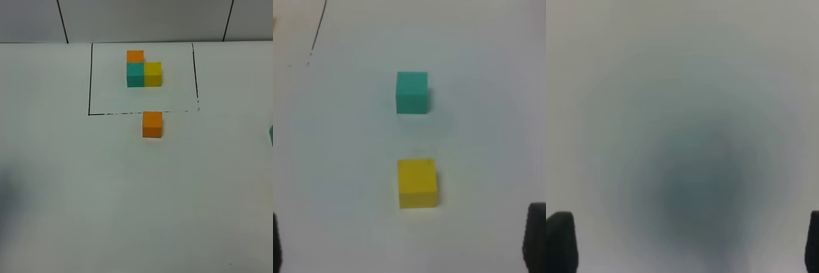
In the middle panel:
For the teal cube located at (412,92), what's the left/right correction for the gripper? I'd say 0.031 metres right.
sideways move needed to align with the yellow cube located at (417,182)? 0.030 metres right, roughly.
